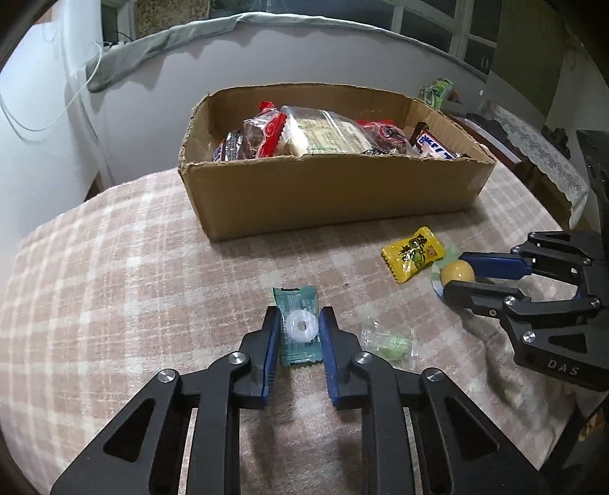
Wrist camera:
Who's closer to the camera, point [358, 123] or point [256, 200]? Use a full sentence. Of point [358, 123] and point [256, 200], the camera is closer to point [256, 200].
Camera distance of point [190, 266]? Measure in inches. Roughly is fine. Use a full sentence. From the viewpoint of this photo, point [190, 266] is 6 inches away.
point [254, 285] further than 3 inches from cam Yes
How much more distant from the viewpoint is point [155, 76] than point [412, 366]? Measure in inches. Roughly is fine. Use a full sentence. From the camera, point [155, 76] is more distant than point [412, 366] by 10 inches.
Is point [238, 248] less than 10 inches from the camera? Yes
